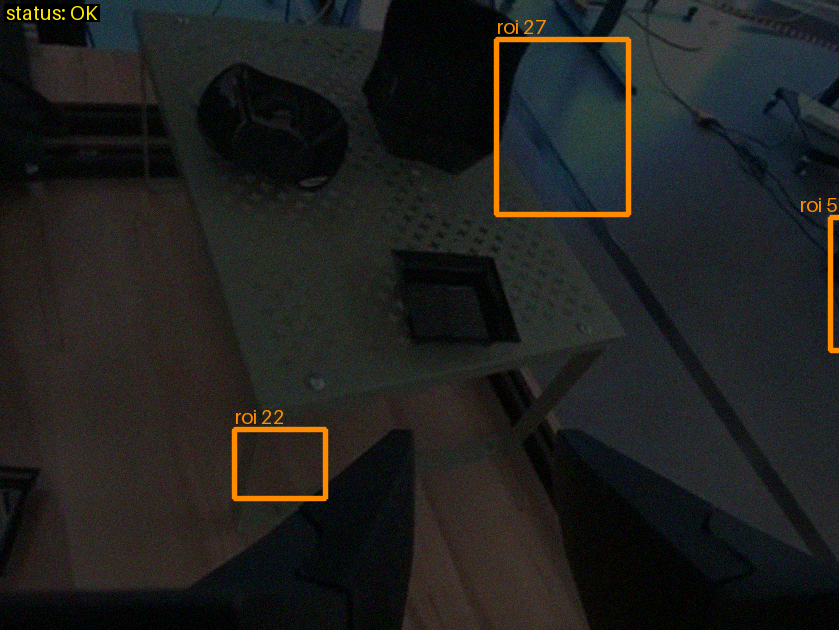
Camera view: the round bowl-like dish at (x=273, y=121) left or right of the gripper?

To line up with the round bowl-like dish at (x=273, y=121), the gripper must shift left.

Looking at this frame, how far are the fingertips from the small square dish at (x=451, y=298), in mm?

Right now, the small square dish at (x=451, y=298) is 238 mm from the gripper tips.

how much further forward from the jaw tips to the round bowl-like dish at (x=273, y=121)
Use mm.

Counting only the direction the gripper points, the round bowl-like dish at (x=273, y=121) is ahead of the jaw tips by 288 mm.

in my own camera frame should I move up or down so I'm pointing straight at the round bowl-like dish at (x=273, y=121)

Aiming the end effector at the round bowl-like dish at (x=273, y=121) requires, in the camera image, a move up.

